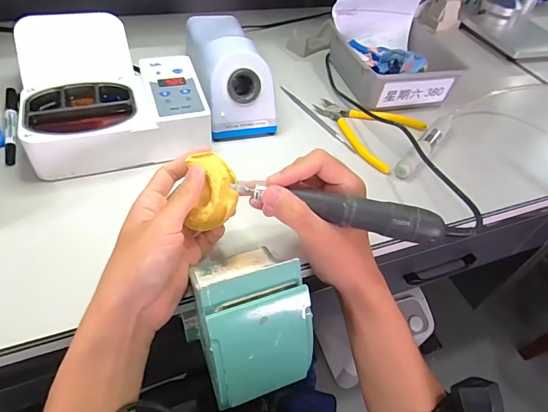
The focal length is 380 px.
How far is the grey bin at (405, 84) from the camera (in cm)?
57.7
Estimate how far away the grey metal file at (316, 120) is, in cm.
51.8
